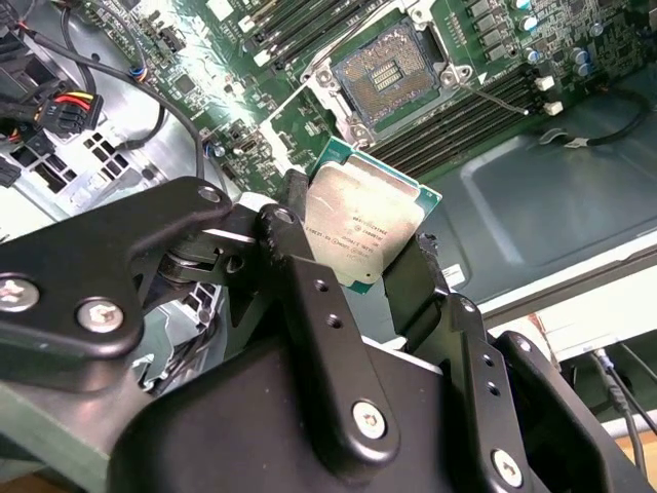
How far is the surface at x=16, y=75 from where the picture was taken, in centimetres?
Its depth is about 21.7 centimeters.
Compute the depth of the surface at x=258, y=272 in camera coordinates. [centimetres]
Estimated at 10.7 centimeters.
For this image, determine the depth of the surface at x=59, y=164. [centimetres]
That's 26.6 centimeters.
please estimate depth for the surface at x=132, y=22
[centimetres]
It's 26.2 centimeters away.
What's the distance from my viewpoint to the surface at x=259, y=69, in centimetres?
Roughly 27.9 centimeters.
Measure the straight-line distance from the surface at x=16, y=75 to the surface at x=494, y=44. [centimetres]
Around 28.5 centimeters, point to point.
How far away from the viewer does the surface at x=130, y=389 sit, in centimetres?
About 6.3 centimeters from the camera.
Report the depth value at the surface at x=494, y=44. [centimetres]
Close to 26.6 centimeters.
